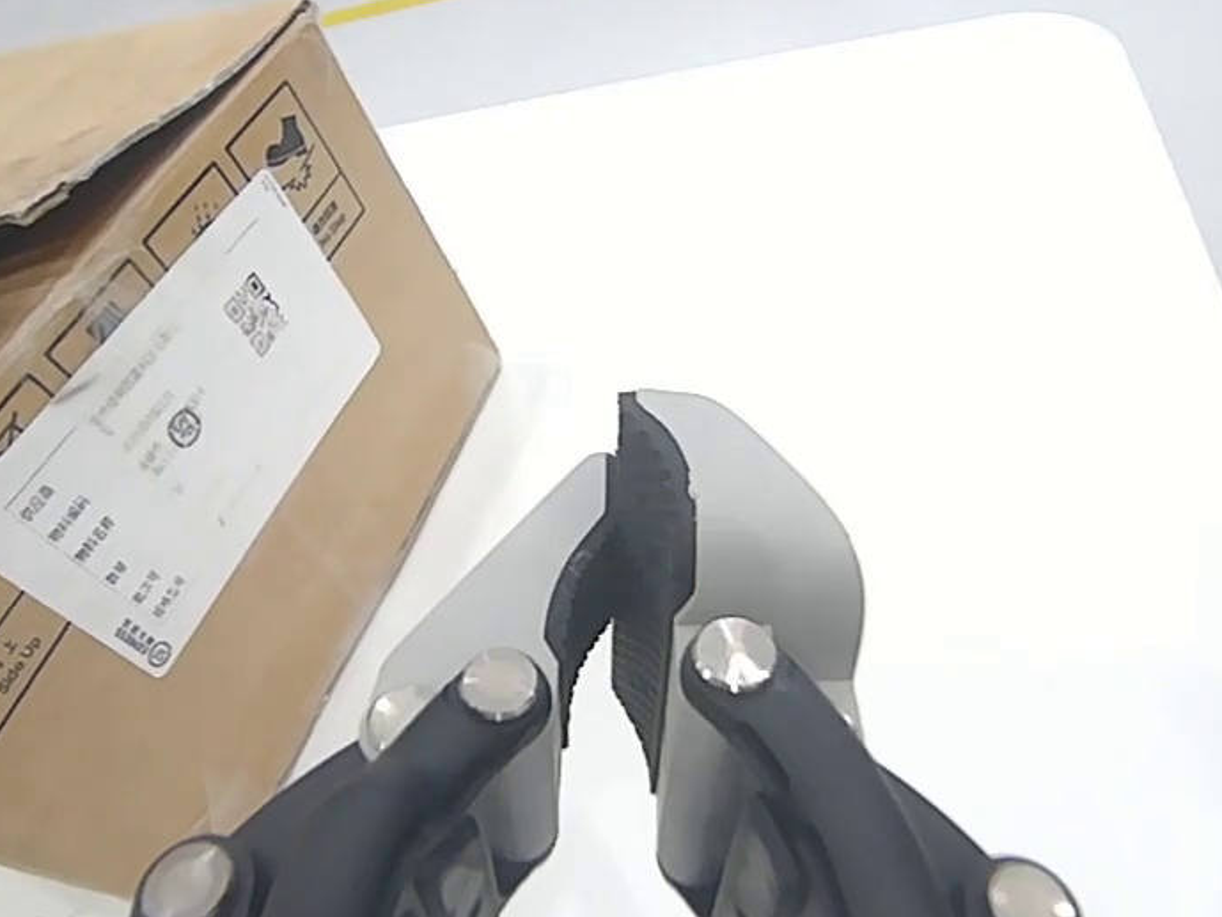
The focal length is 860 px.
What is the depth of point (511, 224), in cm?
43.6
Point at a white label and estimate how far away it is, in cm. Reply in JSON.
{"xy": [128, 502], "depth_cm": 21.5}
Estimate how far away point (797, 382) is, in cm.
32.4
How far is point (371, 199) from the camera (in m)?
0.28
